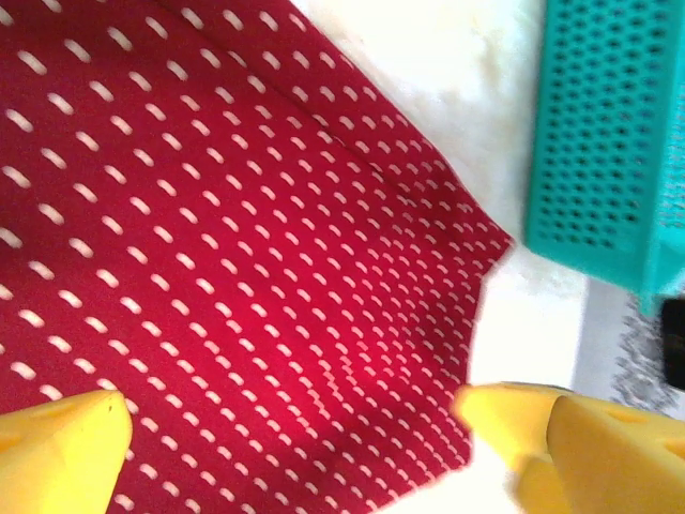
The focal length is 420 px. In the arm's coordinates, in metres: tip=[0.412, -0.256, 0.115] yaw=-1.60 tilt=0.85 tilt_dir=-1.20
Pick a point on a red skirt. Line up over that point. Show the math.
Red skirt: pixel (246, 268)
Spot straight below the gripper: (160, 323)
Gap right in the image ≈ 0.039 m
Gap up in the image ≈ 0.017 m
Image right, in the arm's axes = (cos(yaw), sin(yaw)) = (cos(-1.60), sin(-1.60)) = (-0.029, -1.000)
Image up, in the arm's axes = (-sin(yaw), cos(yaw)) = (1.000, -0.029)
Move = gap right * image right + gap up * image up = 0.039 * (-0.029, -1.000) + 0.017 * (1.000, -0.029) = (0.016, -0.039) m
Goal = tip + move = (0.412, -0.256) + (0.016, -0.039) = (0.428, -0.295) m
Length of the move = sqrt(0.016^2 + (-0.039)^2) = 0.042 m
Lined up to begin with (within 0.02 m)? 0.042 >= 0.02, so no
